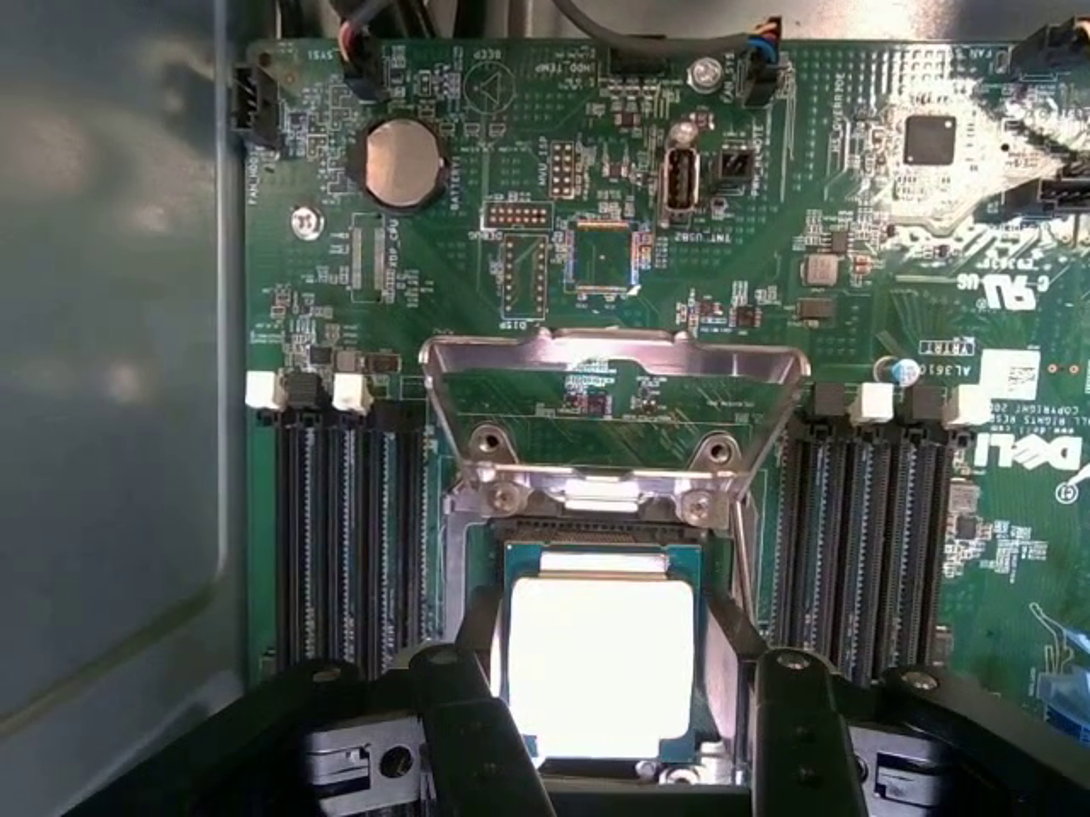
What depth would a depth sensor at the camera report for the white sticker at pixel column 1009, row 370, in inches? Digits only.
6.1

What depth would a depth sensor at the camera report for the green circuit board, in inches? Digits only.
6.1

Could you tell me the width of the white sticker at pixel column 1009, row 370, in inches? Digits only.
0.5

